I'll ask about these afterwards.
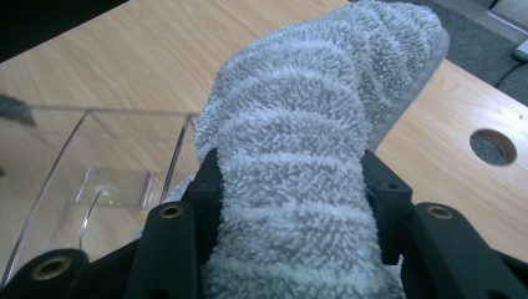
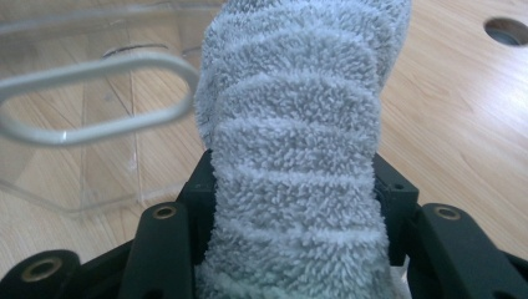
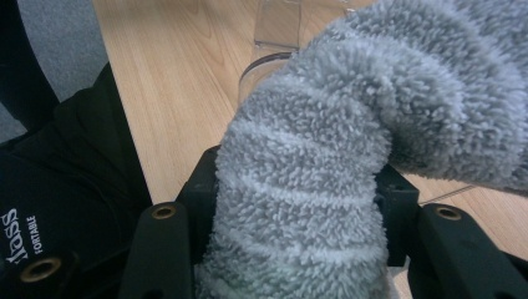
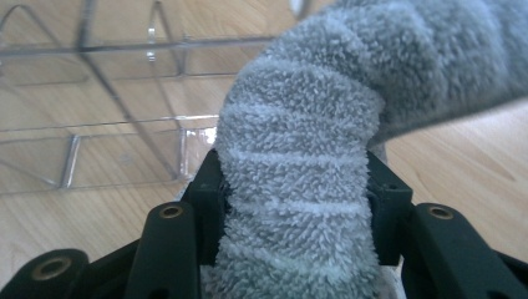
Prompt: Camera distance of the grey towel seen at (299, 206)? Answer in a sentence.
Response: The grey towel seen at (299, 206) has a depth from the camera of 7 centimeters.

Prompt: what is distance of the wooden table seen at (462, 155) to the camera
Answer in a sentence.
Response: The wooden table seen at (462, 155) lies at roughly 21 centimeters from the camera.

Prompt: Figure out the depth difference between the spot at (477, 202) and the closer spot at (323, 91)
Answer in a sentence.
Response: Along the optical axis, the spot at (477, 202) is offset behind the spot at (323, 91) by 12 centimeters.

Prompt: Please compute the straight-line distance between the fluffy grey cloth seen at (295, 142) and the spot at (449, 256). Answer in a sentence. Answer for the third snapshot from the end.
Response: The distance of the fluffy grey cloth seen at (295, 142) from the spot at (449, 256) is about 4 centimeters.

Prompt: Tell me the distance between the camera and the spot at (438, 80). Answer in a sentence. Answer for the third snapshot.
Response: Seen from the camera, the spot at (438, 80) lies at a depth of 6 centimeters.

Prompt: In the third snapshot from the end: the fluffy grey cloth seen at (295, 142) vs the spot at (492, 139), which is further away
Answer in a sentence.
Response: Between the fluffy grey cloth seen at (295, 142) and the spot at (492, 139), the greater distance from the camera belongs to the spot at (492, 139).

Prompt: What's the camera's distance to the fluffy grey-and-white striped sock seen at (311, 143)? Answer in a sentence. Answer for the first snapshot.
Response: The depth at the fluffy grey-and-white striped sock seen at (311, 143) is 8 centimeters.

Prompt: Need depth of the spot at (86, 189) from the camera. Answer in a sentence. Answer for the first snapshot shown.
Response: Looking through the camera, the spot at (86, 189) is about 31 centimeters away.

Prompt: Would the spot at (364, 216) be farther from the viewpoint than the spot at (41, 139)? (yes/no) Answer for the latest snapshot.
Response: No

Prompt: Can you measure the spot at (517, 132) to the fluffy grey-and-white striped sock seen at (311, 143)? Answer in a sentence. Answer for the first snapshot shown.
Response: The estimated distance from the fluffy grey-and-white striped sock seen at (311, 143) to the spot at (517, 132) is 38 centimeters.

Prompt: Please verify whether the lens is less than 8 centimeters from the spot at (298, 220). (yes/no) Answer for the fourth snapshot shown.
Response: Yes

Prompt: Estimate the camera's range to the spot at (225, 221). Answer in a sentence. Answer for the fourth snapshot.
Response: The camera's distance to the spot at (225, 221) comes out to 7 centimeters.

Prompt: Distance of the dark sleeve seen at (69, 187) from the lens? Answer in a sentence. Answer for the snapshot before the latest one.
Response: Looking through the camera, the dark sleeve seen at (69, 187) is about 26 centimeters away.

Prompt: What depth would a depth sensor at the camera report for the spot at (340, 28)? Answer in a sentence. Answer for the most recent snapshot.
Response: The range from the camera to the spot at (340, 28) is 7 centimeters.

